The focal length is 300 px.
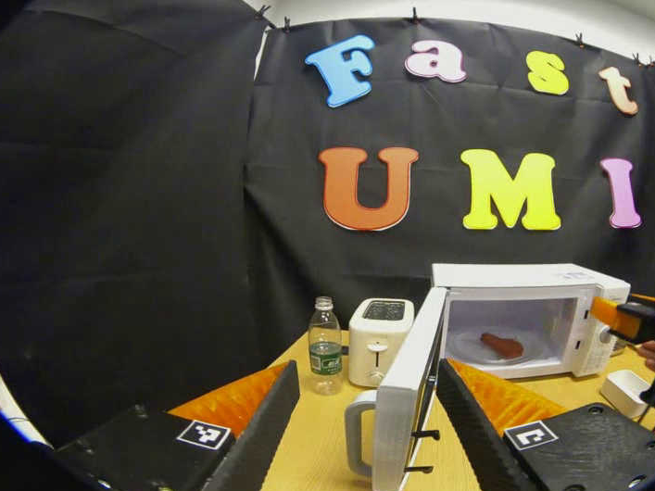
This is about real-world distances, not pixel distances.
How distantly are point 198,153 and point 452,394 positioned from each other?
87.7 cm

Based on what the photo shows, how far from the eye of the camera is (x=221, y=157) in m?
0.84

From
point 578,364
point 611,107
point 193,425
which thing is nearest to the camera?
point 193,425

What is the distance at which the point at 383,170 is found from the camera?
2.877 ft

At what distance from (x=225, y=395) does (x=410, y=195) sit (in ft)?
2.78

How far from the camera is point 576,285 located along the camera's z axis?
386 millimetres

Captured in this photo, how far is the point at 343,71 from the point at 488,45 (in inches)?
23.33

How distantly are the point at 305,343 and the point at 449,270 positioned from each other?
0.41 meters

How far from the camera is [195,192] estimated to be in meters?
0.78

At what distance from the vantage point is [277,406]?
0.370 ft

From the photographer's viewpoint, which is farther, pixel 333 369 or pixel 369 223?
pixel 369 223

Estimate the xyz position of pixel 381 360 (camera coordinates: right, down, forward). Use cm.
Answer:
(8.9, 23.8, 49.2)

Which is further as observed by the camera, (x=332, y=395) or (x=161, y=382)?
(x=161, y=382)

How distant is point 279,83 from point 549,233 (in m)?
1.12

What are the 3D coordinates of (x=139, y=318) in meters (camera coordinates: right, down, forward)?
(-0.503, 0.216, 0.643)

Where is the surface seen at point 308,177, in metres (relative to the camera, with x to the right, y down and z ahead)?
(-0.064, -0.245, 0.924)

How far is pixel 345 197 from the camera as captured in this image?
2.950 feet

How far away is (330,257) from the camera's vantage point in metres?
0.92

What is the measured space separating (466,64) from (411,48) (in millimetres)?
218

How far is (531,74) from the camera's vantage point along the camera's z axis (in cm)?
73.0

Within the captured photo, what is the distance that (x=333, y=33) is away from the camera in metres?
0.90

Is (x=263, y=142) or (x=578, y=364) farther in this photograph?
(x=263, y=142)

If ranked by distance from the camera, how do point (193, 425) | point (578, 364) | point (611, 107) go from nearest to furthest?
point (193, 425) → point (578, 364) → point (611, 107)
